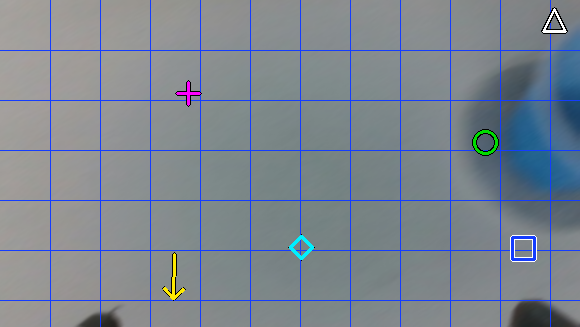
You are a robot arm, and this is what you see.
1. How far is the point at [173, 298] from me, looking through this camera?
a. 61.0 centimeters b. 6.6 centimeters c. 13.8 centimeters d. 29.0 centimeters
d
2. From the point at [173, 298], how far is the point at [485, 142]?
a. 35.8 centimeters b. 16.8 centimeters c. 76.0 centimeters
b
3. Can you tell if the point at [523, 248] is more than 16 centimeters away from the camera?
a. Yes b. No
a
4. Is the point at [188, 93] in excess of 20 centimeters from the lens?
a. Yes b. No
a
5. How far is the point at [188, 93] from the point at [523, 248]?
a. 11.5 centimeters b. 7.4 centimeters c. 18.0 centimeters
c
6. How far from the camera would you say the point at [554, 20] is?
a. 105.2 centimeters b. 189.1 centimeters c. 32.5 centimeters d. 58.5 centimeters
c
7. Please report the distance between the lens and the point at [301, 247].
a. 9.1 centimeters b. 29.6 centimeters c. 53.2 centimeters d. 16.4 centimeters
b
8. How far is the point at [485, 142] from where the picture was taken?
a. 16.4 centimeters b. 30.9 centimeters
b
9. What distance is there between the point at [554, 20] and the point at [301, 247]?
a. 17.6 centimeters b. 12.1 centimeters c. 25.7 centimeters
a
